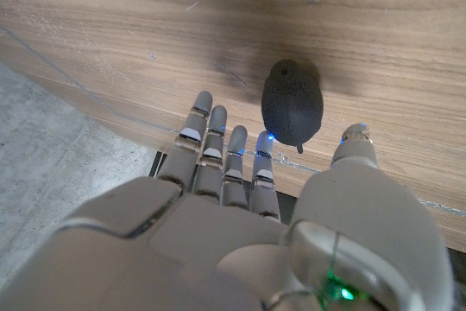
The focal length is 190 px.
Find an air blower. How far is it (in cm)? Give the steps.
Pixel: (292, 98)
Edges: (263, 88), (320, 120)
Apparent size = sqrt((320 - 263)^2 + (120 - 88)^2) = 65 px
Real size: about 4.8 cm
Depth = focal length * real size / apparent size = 190 * 4.8 / 65 = 14.0 cm
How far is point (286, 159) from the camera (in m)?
0.34
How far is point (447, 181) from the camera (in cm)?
23.2
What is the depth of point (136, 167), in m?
0.80
